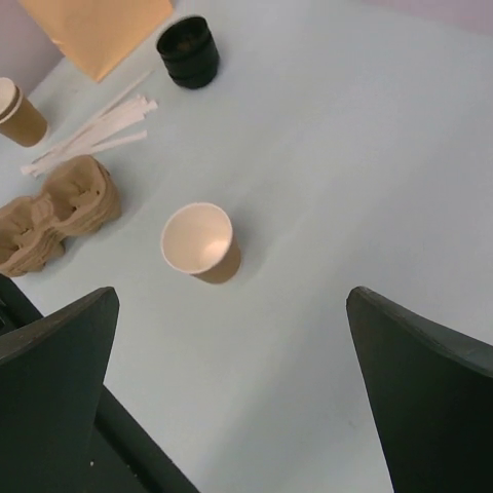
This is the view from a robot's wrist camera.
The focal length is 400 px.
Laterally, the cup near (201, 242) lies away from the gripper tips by 4.1 centimeters left.
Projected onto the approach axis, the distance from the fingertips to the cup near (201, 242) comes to 24.8 centimeters.
